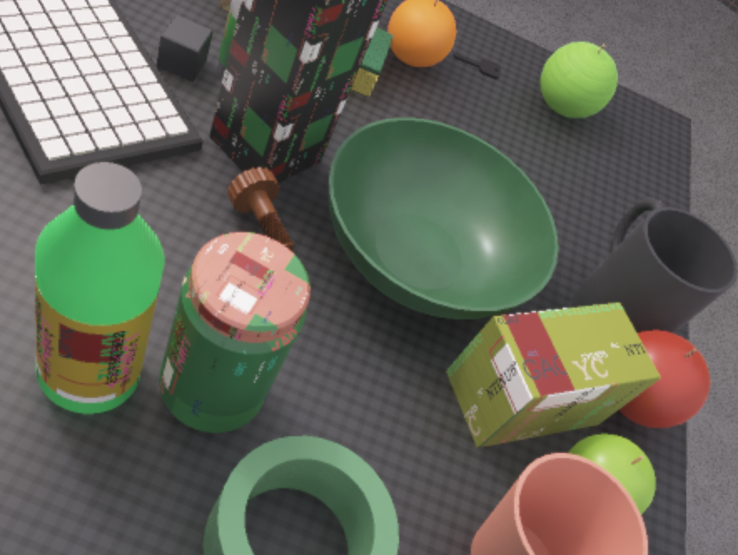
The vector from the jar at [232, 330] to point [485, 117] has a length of 46.5 centimetres.
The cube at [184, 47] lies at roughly 64.5 centimetres from the camera.
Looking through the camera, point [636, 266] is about 59.7 centimetres away.
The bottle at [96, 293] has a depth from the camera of 37.4 centimetres.
